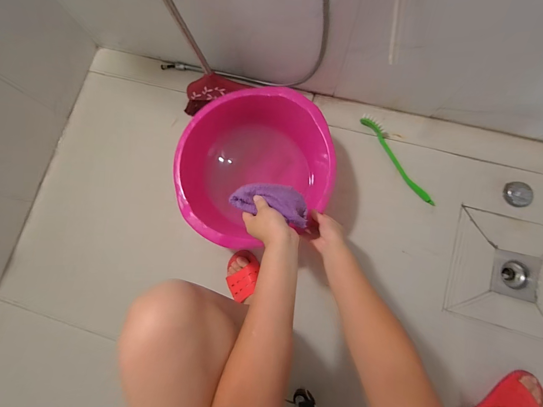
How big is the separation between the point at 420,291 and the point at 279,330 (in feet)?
1.976

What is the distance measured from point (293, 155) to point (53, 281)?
3.245ft

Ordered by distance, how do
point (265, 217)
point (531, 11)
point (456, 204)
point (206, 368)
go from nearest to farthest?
point (206, 368) < point (265, 217) < point (531, 11) < point (456, 204)

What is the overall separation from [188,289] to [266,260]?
0.119 m

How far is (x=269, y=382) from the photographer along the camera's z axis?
323mm

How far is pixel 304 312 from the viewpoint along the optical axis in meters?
0.806

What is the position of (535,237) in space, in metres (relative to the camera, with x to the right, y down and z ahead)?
(0.768, 0.098, 0.761)

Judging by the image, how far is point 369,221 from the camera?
838mm

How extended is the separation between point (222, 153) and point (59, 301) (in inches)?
33.03

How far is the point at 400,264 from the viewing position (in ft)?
2.609

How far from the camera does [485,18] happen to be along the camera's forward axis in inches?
22.99

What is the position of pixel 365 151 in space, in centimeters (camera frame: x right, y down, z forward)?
(30.4, -16.6, 84.5)

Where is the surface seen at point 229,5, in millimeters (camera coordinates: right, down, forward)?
(-101, -479, 631)

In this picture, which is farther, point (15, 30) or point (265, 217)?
point (15, 30)

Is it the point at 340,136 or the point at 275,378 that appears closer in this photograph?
the point at 275,378

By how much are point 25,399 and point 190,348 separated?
1.052m

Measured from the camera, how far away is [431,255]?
779 millimetres

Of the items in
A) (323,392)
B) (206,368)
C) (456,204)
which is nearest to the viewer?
(206,368)

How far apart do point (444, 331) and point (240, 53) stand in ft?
3.246

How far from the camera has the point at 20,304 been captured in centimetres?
89.4

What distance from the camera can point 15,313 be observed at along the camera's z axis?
0.887 metres

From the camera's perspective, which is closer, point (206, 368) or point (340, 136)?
point (206, 368)

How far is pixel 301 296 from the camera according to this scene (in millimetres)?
814
